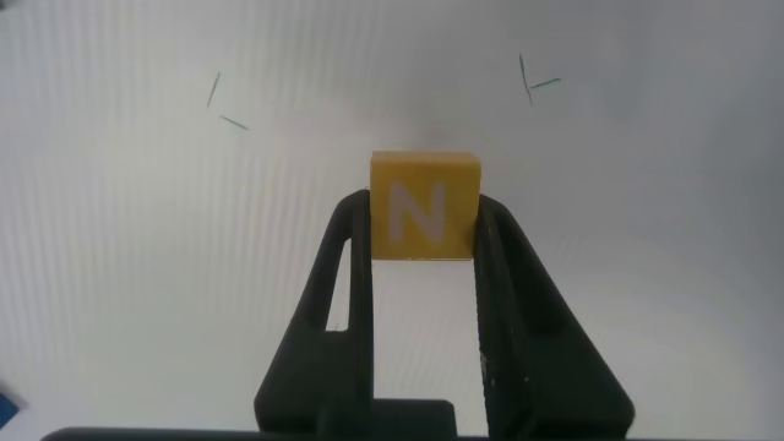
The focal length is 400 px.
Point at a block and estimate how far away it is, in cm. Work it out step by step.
Pixel: (423, 181)
Endpoints: (370, 205), (477, 205)
Span in the image = 477 - 370 = 107 px
True span: about 2.9 cm
Depth = focal length * true span / span in the image = 400 * 2.9 / 107 = 10.8 cm
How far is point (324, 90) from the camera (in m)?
0.142
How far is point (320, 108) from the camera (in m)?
0.144
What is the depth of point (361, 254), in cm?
9.5
